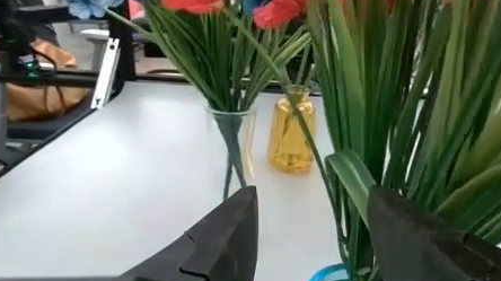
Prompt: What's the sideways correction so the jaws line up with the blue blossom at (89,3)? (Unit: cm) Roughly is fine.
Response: Left 17cm

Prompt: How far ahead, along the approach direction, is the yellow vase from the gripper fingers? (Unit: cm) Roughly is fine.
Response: 36cm

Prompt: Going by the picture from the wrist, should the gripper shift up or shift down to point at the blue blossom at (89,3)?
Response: Up

